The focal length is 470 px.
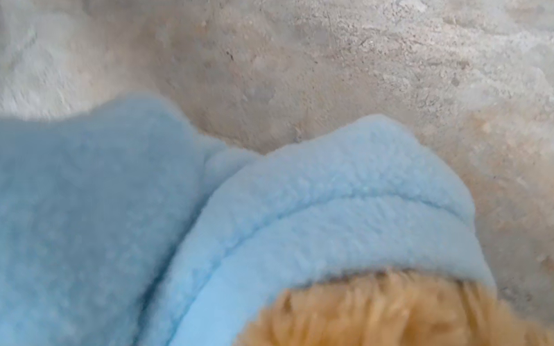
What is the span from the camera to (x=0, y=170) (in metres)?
0.083

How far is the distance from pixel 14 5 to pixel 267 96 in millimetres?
256

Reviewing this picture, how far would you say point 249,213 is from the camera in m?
0.095

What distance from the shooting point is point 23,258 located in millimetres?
82

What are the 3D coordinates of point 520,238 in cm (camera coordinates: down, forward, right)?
(3.1, 22.3, 12.3)

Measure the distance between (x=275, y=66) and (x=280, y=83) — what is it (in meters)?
0.014

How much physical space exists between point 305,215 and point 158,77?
0.269 meters

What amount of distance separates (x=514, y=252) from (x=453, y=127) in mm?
73

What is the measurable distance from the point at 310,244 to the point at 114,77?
0.297 meters

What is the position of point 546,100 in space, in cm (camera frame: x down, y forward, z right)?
(-3.8, 24.9, 15.4)

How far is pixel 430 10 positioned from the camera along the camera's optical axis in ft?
0.976

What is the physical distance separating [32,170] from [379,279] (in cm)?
6.2

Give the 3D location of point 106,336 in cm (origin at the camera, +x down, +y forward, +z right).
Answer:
(2.9, 9.3, -3.1)

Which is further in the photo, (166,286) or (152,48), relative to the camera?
(152,48)

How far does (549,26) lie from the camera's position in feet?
0.881

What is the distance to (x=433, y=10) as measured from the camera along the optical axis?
29.7cm

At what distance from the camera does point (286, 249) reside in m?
0.088

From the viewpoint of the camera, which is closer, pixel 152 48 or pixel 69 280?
pixel 69 280

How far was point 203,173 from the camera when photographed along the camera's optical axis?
0.352 ft

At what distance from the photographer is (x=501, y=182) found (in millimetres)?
237
